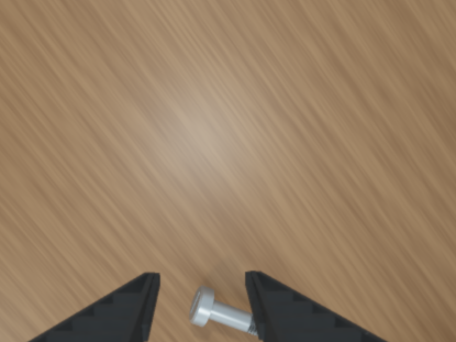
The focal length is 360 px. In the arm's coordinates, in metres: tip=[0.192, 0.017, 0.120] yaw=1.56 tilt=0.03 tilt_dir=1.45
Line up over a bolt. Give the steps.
Bolt: at (219, 312)
Where the gripper would land: (196, 200)
Gap right in the picture ≈ 0.011 m
Gap up in the picture ≈ -0.055 m
Picture right, in the arm's axes = (cos(yaw), sin(yaw)) = (cos(1.56), sin(1.56)) = (0.011, 1.000)
Picture up, in the arm's axes = (-sin(yaw), cos(yaw)) = (-1.000, 0.011)
Move = gap right × picture right + gap up × picture up = 0.011 × (0.011, 1.000) + (-0.055) × (-1.000, 0.011) = (0.055, 0.010) m
Target = tip + move = (0.192, 0.017) + (0.055, 0.010) = (0.247, 0.027) m
Length of the move = √(0.055² + 0.010²) = 0.056 m
Lined up before the move (within 0.02 m)? 0.056 ≥ 0.02, so no
